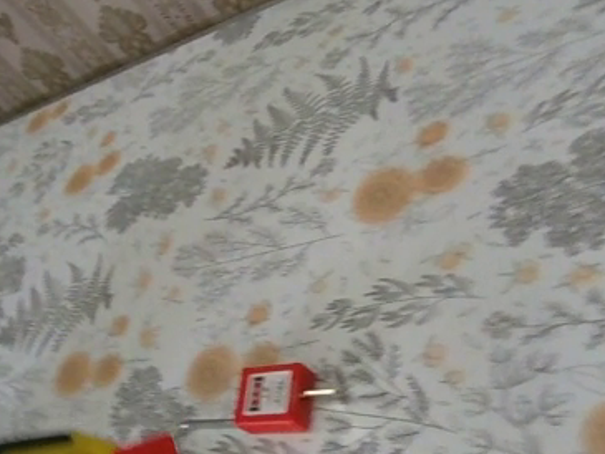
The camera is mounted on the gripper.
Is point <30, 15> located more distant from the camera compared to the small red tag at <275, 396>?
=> Yes.
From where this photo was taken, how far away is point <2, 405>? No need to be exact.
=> 54 centimeters.
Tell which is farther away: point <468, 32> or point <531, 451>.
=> Point <468, 32>.
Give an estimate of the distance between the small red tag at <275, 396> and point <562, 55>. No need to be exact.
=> 29 centimeters.
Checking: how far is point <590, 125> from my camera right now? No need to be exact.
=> 41 centimeters.
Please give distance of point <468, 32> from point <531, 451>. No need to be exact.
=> 32 centimeters.
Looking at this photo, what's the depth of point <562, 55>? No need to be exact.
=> 45 centimeters.
